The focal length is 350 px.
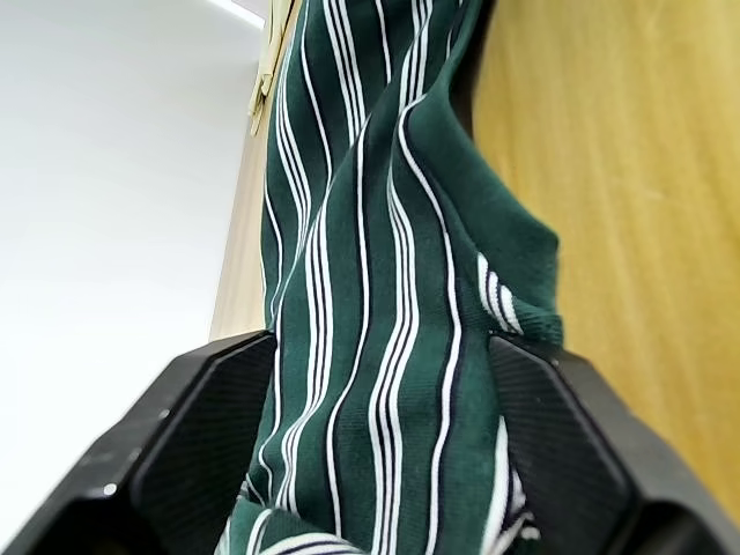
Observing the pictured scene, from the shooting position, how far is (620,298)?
82mm

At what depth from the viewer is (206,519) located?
0.216ft

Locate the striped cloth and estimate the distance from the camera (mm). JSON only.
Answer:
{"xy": [382, 348], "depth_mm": 129}

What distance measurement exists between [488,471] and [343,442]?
0.208 feet

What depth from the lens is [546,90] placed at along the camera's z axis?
106 millimetres

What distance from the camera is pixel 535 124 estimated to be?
10.8 centimetres

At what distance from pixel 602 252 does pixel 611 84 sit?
0.044 meters

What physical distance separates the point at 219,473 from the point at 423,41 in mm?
161

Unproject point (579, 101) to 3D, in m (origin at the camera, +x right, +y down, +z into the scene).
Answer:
(0.056, -0.055, 0.097)

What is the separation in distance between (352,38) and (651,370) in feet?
0.617

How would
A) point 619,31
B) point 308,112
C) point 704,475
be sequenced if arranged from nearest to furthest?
point 704,475
point 619,31
point 308,112

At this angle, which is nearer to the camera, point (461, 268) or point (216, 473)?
point (216, 473)

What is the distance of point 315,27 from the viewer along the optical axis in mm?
181

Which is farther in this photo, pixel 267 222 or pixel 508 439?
pixel 267 222

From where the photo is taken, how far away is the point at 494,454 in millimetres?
88

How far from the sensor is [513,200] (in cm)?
9.9

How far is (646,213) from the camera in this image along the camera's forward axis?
80 millimetres

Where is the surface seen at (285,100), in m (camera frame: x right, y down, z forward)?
(-0.054, -0.120, 0.209)
